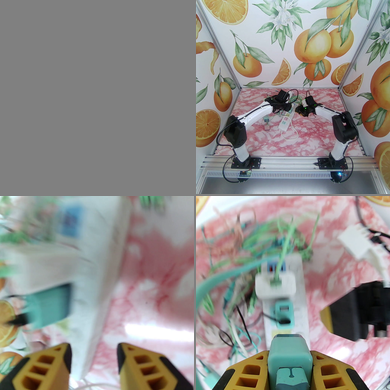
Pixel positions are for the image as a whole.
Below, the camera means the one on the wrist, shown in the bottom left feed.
When the smaller teal plug at 51,308 and the spot at 140,362 are compared by distance to the camera, the closer is the spot at 140,362.
As the crow flies, the spot at 140,362 to the smaller teal plug at 51,308 is 4 inches.
The camera sees the spot at 79,252 at a depth of 4 inches.
